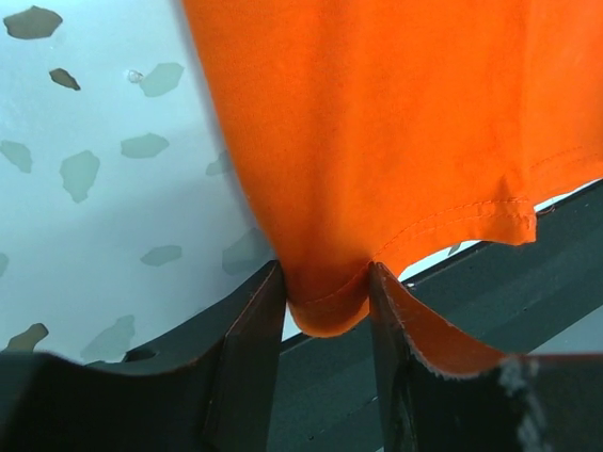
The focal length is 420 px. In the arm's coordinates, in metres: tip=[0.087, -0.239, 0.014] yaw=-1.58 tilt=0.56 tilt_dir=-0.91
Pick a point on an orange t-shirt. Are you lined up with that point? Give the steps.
Orange t-shirt: pixel (411, 92)
Going straight down, the gripper lands at: (325, 268)
Offset right in the image ≈ 0.034 m
Offset up in the image ≈ 0.057 m
Image right, in the arm's axes = (cos(yaw), sin(yaw)) = (cos(-1.58), sin(-1.58)) = (-0.009, -1.000)
Image up, in the arm's axes = (-sin(yaw), cos(yaw)) = (1.000, -0.009)
Move = offset right * image right + offset up * image up = 0.034 * (-0.009, -1.000) + 0.057 * (1.000, -0.009) = (0.057, -0.035) m
New position = tip + move = (0.087, -0.239) + (0.057, -0.035) = (0.144, -0.274) m
Distance to move = sqrt(0.057^2 + (-0.035)^2) = 0.067 m
Lined up (within 0.02 m)? 0.067 >= 0.02, so no
